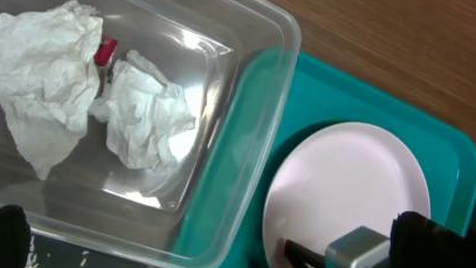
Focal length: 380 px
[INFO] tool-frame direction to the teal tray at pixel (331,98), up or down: down
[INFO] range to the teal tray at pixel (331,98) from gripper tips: 32.0 centimeters
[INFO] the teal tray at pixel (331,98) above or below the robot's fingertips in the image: above
